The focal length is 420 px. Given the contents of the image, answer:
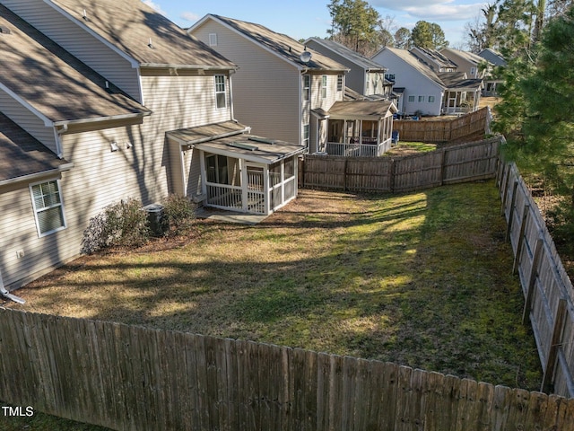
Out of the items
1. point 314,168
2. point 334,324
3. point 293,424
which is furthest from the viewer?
point 314,168

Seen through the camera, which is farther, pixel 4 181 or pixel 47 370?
pixel 4 181

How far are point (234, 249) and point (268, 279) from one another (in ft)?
8.75

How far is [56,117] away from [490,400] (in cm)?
1182

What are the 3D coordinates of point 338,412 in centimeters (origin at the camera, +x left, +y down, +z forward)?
(-59, 224, 478)

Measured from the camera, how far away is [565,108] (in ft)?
23.8

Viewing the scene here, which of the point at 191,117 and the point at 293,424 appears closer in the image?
the point at 293,424

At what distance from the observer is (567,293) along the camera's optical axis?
552cm

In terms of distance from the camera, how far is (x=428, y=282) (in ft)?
31.2

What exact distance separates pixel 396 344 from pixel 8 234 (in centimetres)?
953

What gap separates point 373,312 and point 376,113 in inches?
798

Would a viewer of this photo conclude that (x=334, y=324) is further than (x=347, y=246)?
No

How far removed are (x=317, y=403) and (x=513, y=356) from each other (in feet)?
12.2

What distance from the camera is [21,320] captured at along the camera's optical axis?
230 inches

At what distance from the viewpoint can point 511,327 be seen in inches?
294

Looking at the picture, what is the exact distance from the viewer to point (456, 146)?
711 inches

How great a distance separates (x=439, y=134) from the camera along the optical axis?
3416cm

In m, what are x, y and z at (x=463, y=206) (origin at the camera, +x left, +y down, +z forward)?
(-6.14, -0.30, 14.68)

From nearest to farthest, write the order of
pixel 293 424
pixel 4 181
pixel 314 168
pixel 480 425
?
pixel 480 425
pixel 293 424
pixel 4 181
pixel 314 168

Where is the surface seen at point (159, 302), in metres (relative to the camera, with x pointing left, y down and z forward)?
(3.04, 2.06, 10.02)

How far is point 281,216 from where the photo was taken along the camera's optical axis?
16.4 meters

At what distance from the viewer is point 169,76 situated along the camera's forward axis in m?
16.2

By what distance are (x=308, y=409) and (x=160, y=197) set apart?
1274cm
